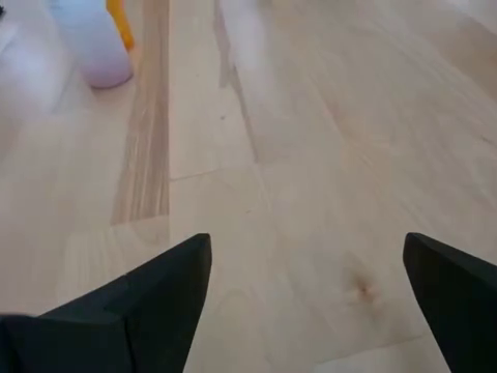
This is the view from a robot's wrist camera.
The white bottle near (88, 29) sideways from the fingers: how far?
Options: 12.6 cm to the left | 12.6 cm to the right
12.6 cm to the left
if the hand moves 6 cm straight ahead, does it still fall short of the white bottle near (88, 29)
Options: Yes | No
Yes
How far above or below the gripper's pointing line is the white bottle near (88, 29) in the wrist camera image?
Options: 7.5 cm up | 7.5 cm down
7.5 cm up
